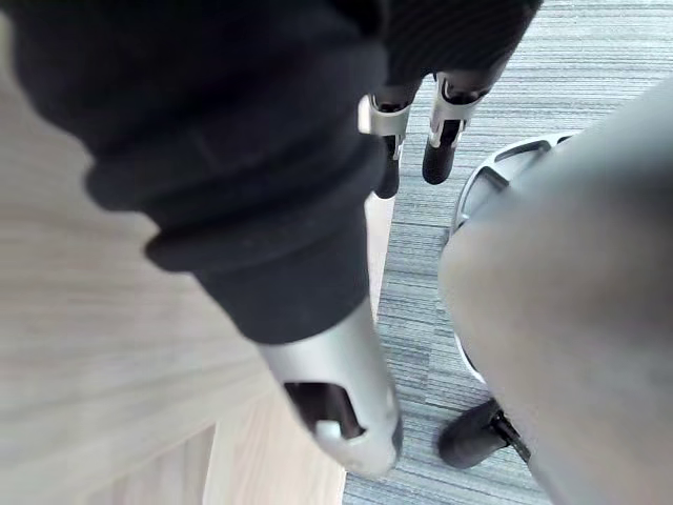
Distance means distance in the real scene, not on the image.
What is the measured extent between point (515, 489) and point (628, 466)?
590 millimetres

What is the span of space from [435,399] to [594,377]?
1.759ft

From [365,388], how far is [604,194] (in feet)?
0.320

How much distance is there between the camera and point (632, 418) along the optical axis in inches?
3.18

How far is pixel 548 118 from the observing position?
0.588 metres

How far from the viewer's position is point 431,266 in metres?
0.602

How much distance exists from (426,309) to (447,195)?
0.224m

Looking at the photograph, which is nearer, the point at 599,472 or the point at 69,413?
the point at 599,472

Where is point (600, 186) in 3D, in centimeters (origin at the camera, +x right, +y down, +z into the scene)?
(8.8, -2.5, 10.1)

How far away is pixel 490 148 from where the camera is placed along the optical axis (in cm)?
60.5

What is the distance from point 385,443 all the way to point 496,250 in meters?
0.091

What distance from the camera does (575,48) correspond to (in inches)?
23.28

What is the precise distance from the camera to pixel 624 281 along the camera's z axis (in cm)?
8.6

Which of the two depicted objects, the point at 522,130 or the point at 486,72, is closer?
the point at 486,72

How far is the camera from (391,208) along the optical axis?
630 mm

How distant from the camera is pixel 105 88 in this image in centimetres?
3.8

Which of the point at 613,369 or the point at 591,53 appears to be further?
the point at 591,53

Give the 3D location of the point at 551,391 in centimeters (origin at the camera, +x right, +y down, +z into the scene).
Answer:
(7.3, 4.1, 10.2)

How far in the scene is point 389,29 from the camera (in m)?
0.067

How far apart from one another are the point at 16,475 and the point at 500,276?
0.201m

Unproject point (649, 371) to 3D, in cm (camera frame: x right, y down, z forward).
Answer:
(8.0, 2.7, 7.8)

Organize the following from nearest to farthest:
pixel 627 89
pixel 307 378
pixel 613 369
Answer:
pixel 307 378 < pixel 613 369 < pixel 627 89

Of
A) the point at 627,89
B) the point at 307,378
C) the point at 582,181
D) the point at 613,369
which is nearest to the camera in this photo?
the point at 307,378
